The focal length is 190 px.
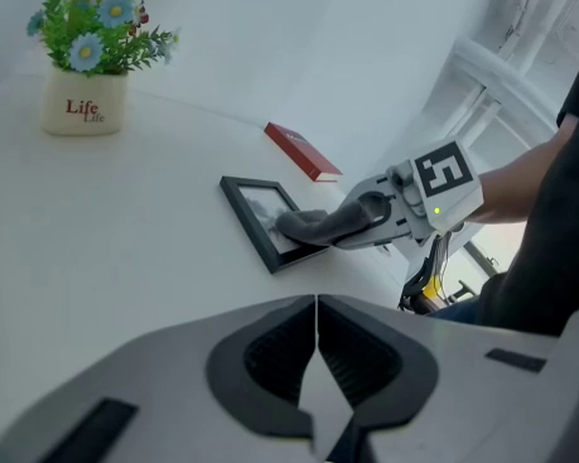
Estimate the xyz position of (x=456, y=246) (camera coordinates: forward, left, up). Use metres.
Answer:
(1.400, -1.535, -0.190)

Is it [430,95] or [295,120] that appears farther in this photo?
[430,95]

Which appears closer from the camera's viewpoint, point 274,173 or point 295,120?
point 274,173

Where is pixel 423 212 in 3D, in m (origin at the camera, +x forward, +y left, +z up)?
(0.186, -0.153, 0.018)

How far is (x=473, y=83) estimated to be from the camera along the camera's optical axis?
0.842 metres

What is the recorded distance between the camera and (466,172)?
0.134 meters

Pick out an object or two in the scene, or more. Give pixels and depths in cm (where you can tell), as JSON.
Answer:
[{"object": "white table", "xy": [61, 249]}, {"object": "red box", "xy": [303, 152], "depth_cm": 50.9}, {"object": "flowerpot", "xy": [85, 101]}]

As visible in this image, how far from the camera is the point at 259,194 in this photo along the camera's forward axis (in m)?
0.287

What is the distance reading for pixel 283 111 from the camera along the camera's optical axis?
1.827 ft

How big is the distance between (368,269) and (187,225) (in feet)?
0.993

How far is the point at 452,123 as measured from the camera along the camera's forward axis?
102.8 centimetres

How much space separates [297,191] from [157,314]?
0.323 metres

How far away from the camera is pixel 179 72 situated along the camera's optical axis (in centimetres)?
30.1

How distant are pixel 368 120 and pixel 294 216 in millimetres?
999

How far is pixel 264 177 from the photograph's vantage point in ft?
1.140

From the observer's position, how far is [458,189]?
0.140 m

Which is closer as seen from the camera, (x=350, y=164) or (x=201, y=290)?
(x=201, y=290)

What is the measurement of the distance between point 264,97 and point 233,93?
98 mm
